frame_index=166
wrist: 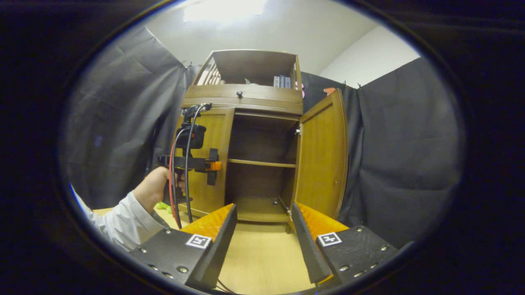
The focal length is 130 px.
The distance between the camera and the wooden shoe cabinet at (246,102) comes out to 49.4 centimetres.
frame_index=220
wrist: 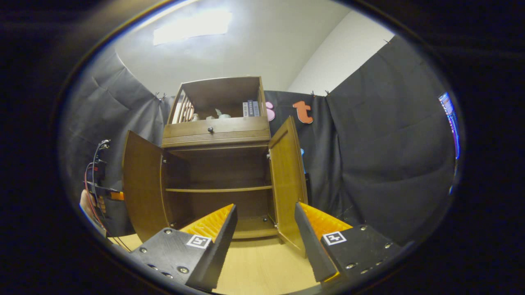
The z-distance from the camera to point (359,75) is 81.4 centimetres.
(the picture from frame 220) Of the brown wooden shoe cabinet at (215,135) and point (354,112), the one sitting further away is point (354,112).
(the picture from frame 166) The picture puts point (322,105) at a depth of 34.9 centimetres.
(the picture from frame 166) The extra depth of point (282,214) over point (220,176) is 14.0 centimetres.
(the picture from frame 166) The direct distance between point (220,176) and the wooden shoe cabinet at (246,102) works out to 34.0 centimetres.
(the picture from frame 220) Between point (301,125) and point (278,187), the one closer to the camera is point (278,187).
